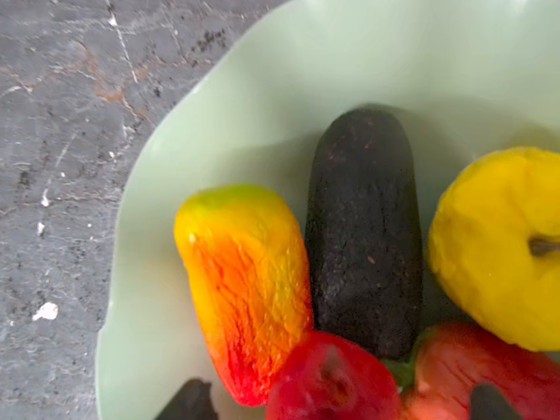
Question: Please give distance of the dark blackish oval fruit at pixel <365, 234> from the spot at pixel <51, 322>.
Options: 0.106 m | 0.168 m
Answer: 0.168 m

Question: Checking: how far is the brown stem at pixel <533, 247> from the spot at pixel <198, 71>?
Options: 0.176 m | 0.042 m | 0.020 m | 0.086 m
Answer: 0.176 m

Question: How far away from the viewer does the dark blackish oval fruit at pixel <365, 234> sit?
Options: 0.076 m | 0.159 m | 0.036 m
Answer: 0.159 m

Question: How far into the scene is the red-pink roundish fruit at pixel <553, 404>, counting from the camera?
Options: 0.145 m | 0.300 m | 0.070 m
Answer: 0.145 m

Question: How far is the brown stem at pixel <533, 247> from where the picture was taken?
Options: 0.032 m | 0.065 m | 0.270 m | 0.133 m
Answer: 0.133 m

Question: Which would the camera see as farther away: the spot at pixel <198, 71> or the spot at pixel <452, 277>?
Options: the spot at pixel <198, 71> | the spot at pixel <452, 277>
Answer: the spot at pixel <198, 71>

